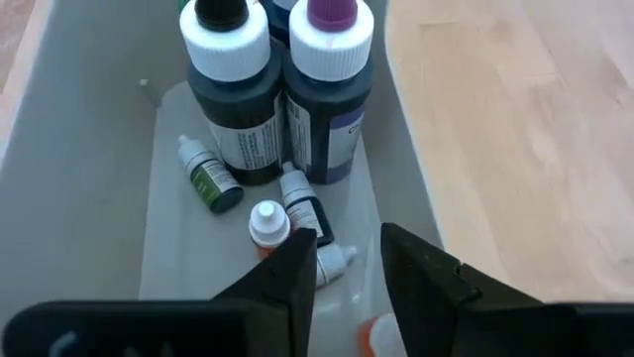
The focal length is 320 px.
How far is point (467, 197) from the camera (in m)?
0.186
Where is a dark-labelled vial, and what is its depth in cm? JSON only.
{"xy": [301, 206], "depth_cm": 15.7}
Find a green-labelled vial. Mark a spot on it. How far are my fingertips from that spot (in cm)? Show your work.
Where the fingertips would meet: pixel (349, 235), depth: about 10.9 cm
Green-labelled vial: pixel (206, 176), depth: about 16.4 cm
Ahead = object depth - fingertip depth = 16.4 - 10.9 = 5.5 cm
Right of the fingertips: about -6.7 cm
Down from the fingertips: about -2.1 cm
Distance = sqrt(ahead^2 + right^2 + down^2) = sqrt(5.5^2 + (-6.7)^2 + (-2.1)^2) = 8.9 cm
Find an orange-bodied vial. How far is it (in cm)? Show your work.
Position in the image: (267, 227)
Edge pixels: (250, 234), (288, 219)
Apparent size = sqrt((288 - 250)^2 + (234 - 219)^2) = 41 px
Real size: about 1.7 cm
Distance from the camera = focal length * real size / apparent size = 320 * 1.7 / 41 = 13.3 cm
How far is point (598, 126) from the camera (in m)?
0.214
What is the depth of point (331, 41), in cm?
9.8
